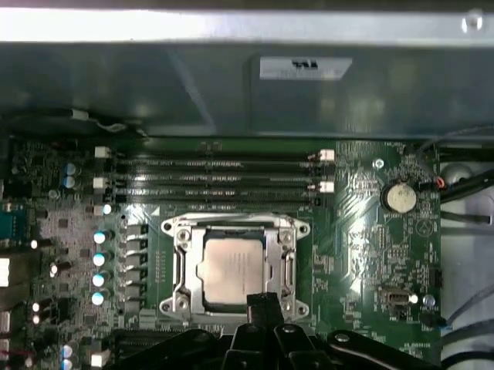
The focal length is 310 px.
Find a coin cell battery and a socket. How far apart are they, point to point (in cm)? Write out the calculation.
Coin cell battery: pixel (399, 197), depth ≈ 20.7 cm
Socket: pixel (235, 266), depth ≈ 20.4 cm
Difference across the image ≈ 12.0 cm
Depth difference = 20.7 − 20.4 = 0.3 cm
Distance = √(difference across the image² + depth difference²) = √(12.0² + 0.3²) = 12.0 cm
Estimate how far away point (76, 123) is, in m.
0.187
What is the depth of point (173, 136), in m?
0.217
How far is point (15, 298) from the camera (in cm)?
19.9
